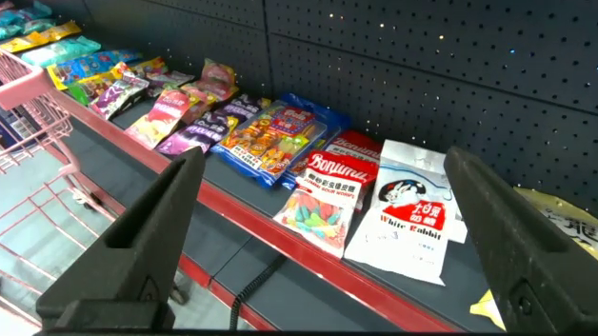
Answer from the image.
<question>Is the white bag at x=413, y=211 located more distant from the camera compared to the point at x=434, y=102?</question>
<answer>Nope.</answer>
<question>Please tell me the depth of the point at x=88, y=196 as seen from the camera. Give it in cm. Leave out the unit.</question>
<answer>108.9</answer>
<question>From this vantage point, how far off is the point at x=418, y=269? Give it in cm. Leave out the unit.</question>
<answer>43.4</answer>
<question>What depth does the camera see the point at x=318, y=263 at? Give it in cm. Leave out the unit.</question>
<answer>47.8</answer>
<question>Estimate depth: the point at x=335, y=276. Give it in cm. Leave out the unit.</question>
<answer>46.9</answer>
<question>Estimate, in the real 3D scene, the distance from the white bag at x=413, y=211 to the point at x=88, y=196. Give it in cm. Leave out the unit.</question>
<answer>109.8</answer>
